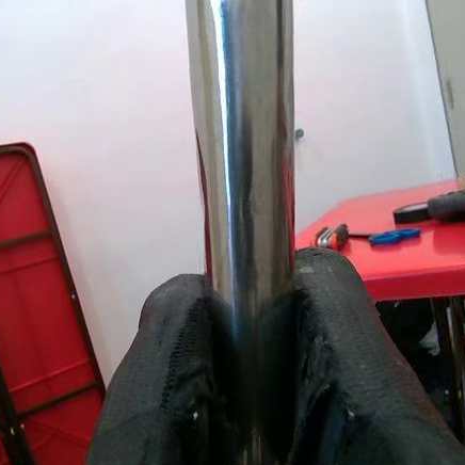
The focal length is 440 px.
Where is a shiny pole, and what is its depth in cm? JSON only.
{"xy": [240, 37], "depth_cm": 7.0}
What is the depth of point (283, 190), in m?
0.08
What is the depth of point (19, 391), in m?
1.04
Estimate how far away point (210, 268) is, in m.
0.08
